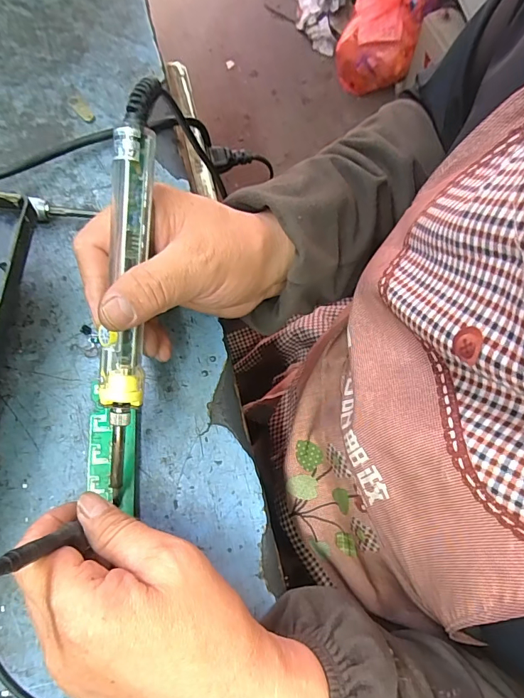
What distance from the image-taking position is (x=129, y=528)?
0.199m

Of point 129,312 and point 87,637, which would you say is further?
point 129,312

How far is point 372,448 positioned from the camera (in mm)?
264

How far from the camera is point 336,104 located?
1.527 metres

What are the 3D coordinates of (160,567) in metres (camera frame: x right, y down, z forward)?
(-0.046, 0.100, 0.177)

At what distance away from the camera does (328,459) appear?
331 millimetres

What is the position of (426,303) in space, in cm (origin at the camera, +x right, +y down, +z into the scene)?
(8.2, -2.0, 22.7)

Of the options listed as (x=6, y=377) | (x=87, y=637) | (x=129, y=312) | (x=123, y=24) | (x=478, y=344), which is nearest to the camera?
(x=87, y=637)

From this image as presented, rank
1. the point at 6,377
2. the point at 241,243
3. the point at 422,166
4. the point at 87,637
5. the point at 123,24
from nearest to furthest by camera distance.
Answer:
the point at 87,637 → the point at 241,243 → the point at 6,377 → the point at 422,166 → the point at 123,24

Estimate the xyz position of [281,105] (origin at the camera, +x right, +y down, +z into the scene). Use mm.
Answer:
(53, -766, 1537)

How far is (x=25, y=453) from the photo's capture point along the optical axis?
0.916ft

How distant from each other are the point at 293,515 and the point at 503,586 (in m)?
0.175

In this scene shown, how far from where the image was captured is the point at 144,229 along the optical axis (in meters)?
0.239

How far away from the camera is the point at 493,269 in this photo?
191 millimetres

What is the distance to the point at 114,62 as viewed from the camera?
0.411 m

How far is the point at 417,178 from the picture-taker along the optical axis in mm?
350

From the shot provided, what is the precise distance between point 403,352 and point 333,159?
0.490 ft

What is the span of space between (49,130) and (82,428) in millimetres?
261

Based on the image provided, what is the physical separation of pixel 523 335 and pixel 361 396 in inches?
4.78

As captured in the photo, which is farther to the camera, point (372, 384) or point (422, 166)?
point (422, 166)

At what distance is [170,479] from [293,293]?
0.149 meters

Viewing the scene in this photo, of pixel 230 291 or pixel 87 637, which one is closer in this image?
pixel 87 637

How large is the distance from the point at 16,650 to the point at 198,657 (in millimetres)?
157
